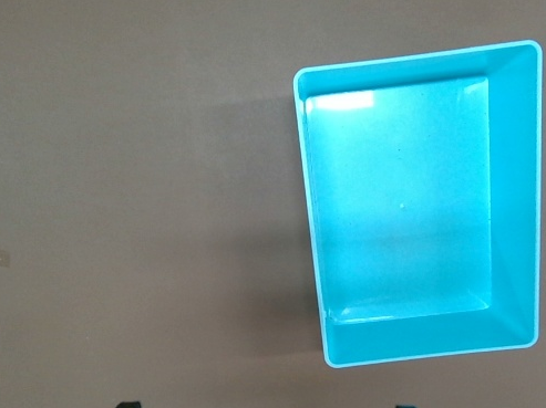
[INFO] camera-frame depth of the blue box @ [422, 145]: 0.519 metres
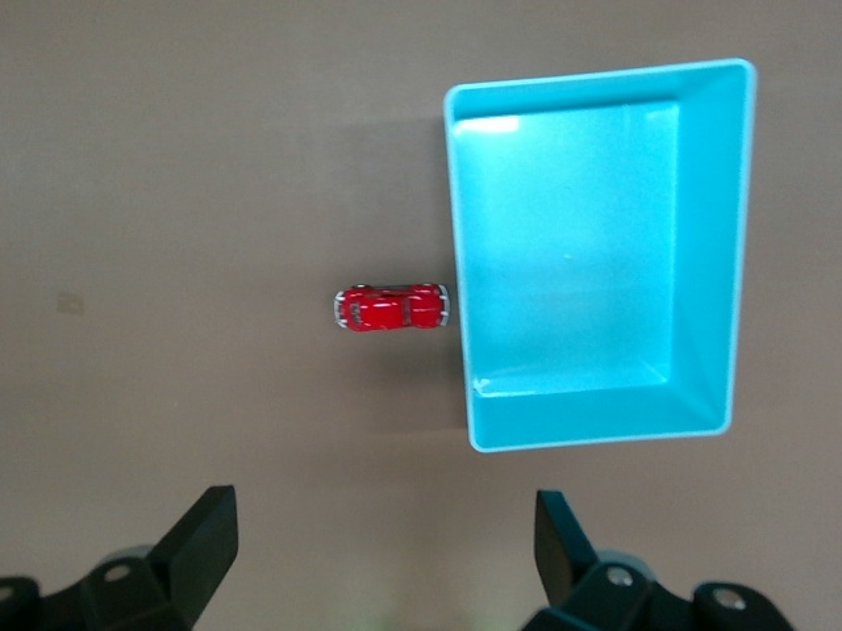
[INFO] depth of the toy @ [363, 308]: 0.508 metres
